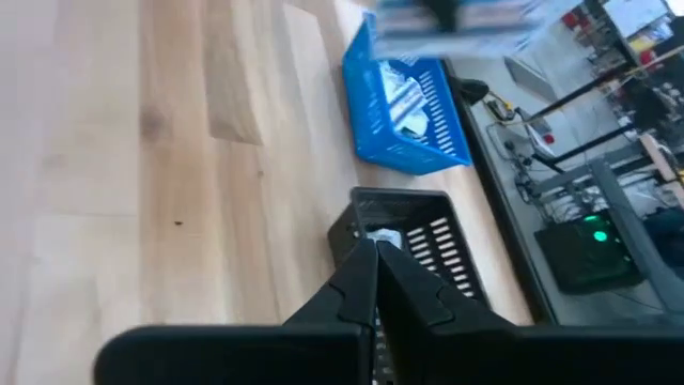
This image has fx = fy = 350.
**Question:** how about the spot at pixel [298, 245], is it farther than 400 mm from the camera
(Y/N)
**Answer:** N.

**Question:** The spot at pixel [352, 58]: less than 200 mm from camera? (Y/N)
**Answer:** N.

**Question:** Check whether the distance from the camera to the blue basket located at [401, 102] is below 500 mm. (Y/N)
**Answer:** Y.

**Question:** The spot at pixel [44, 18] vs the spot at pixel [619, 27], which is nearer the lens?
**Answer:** The spot at pixel [44, 18].

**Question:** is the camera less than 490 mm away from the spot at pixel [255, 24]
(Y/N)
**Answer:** Y.

